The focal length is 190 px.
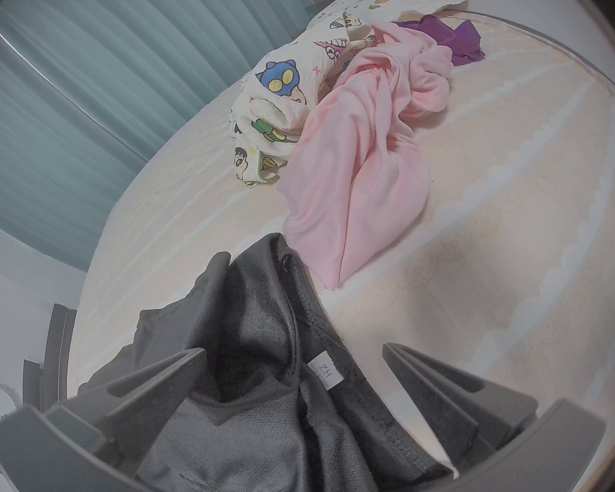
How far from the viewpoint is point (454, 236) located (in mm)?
105

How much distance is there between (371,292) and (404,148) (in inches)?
3.91

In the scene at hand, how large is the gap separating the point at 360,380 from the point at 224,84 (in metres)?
1.567

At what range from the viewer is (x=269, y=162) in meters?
0.192

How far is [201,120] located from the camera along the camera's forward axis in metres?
0.607

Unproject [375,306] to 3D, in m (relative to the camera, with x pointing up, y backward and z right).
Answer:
(-0.035, -0.107, 0.040)

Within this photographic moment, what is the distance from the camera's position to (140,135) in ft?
3.105

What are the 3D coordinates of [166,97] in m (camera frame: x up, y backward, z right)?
(0.984, -0.872, -0.885)

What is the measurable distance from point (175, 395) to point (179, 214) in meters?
0.290

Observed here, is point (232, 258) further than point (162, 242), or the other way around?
point (162, 242)

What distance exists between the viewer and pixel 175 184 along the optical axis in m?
0.354

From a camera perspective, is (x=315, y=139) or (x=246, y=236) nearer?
(x=315, y=139)

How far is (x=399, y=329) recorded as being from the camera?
0.096 m

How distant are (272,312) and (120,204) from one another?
1.210 metres

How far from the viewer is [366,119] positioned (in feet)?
0.325

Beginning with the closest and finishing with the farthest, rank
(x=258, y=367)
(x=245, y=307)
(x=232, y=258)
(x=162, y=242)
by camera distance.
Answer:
(x=258, y=367)
(x=245, y=307)
(x=232, y=258)
(x=162, y=242)

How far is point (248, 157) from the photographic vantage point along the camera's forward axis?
7.88 inches

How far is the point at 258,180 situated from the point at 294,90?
0.096 meters

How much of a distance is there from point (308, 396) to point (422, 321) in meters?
0.075

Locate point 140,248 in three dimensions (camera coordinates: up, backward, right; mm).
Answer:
(-2, -300, -328)

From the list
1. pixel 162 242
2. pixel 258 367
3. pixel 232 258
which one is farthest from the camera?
pixel 162 242

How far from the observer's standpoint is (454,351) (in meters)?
0.079

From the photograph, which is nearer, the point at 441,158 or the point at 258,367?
the point at 258,367
